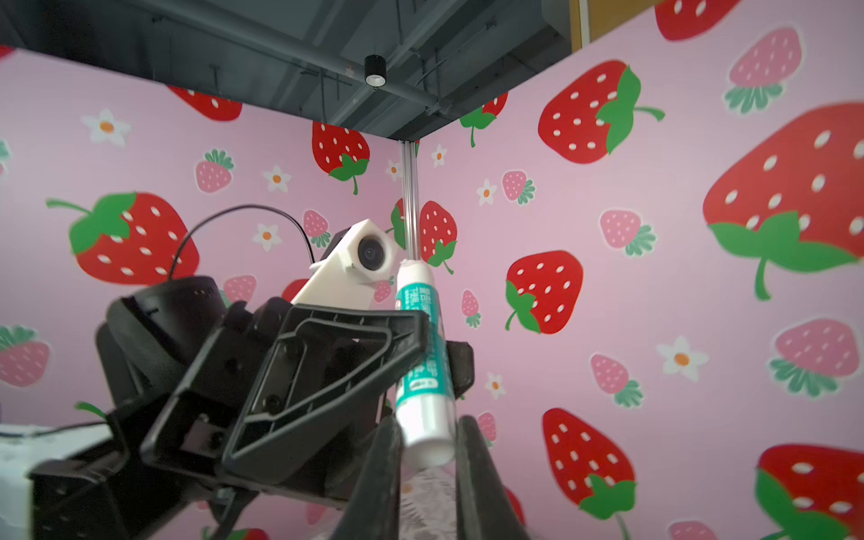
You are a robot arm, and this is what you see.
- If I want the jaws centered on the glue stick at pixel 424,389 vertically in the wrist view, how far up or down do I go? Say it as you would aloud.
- Up by sixteen millimetres
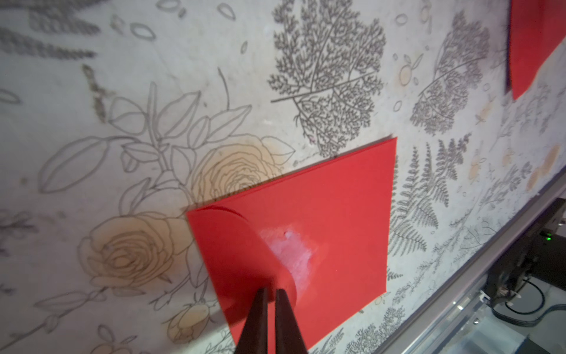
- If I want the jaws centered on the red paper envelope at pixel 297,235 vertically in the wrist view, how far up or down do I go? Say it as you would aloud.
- Up by twenty-five millimetres
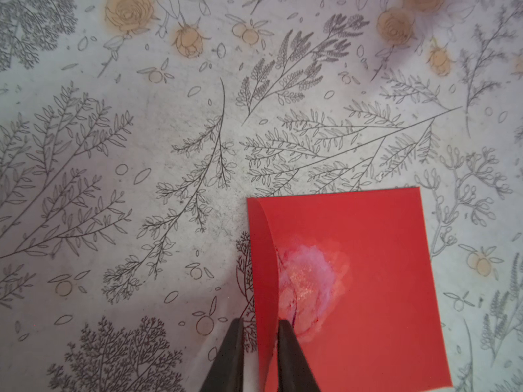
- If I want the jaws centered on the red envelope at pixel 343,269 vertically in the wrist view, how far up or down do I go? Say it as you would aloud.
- Up by four millimetres
